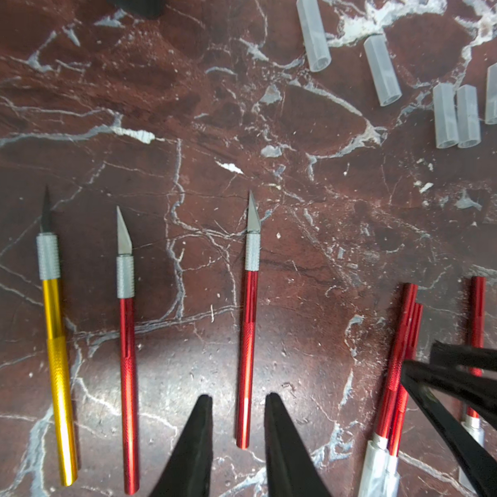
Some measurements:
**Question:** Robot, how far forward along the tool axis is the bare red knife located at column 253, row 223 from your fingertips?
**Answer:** 8.8 centimeters

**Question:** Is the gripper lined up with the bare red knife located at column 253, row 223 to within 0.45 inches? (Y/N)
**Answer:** N

